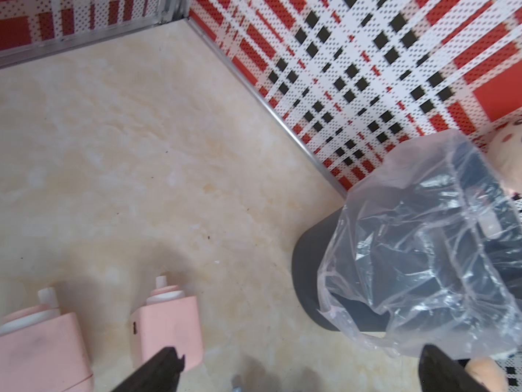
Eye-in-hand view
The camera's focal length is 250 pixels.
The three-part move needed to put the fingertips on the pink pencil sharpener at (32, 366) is 0.188m left, 0.078m down and 0.051m forward.
